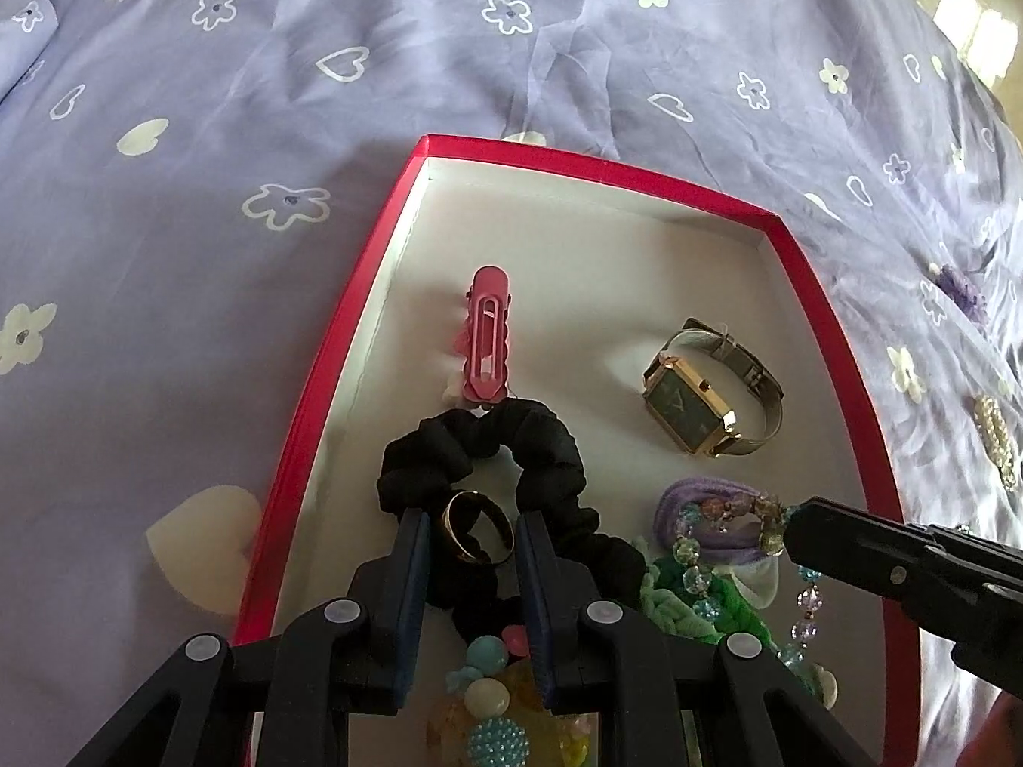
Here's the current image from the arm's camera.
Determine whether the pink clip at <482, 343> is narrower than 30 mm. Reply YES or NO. YES
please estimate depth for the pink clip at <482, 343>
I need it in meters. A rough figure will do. The camera is 0.16 m from the pink clip at <482, 343>.
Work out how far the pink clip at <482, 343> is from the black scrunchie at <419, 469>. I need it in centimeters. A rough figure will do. That's roughly 5 cm.
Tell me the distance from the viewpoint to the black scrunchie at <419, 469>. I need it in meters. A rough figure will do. It's about 0.13 m away.
